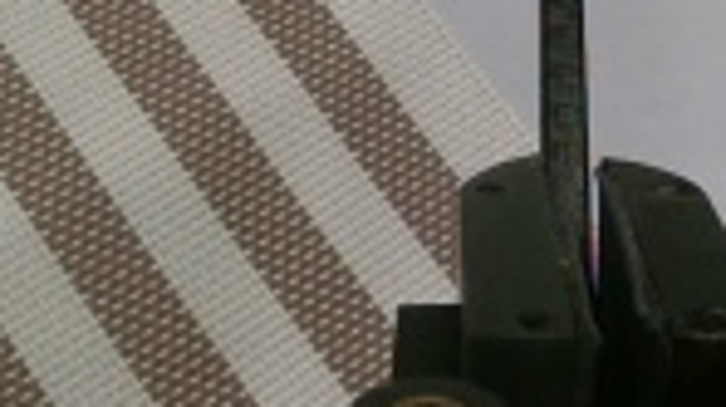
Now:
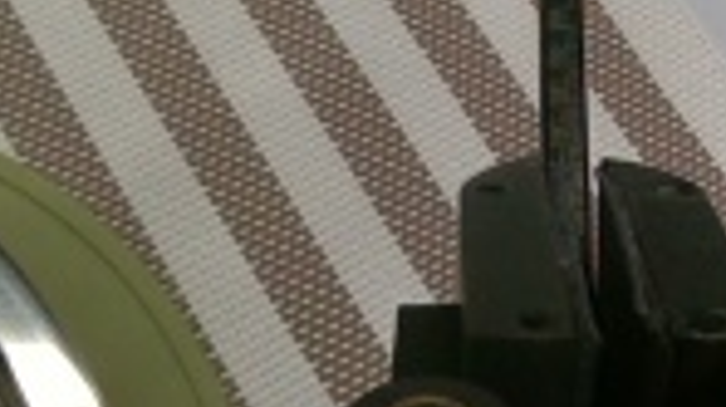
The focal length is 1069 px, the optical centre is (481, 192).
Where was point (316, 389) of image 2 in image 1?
out of view
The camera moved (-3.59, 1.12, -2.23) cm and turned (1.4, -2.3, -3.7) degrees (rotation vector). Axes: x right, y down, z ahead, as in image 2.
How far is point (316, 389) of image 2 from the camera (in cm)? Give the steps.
Match in image 1: out of view, so can't triangulate
Estimated depth: about 16.8 cm
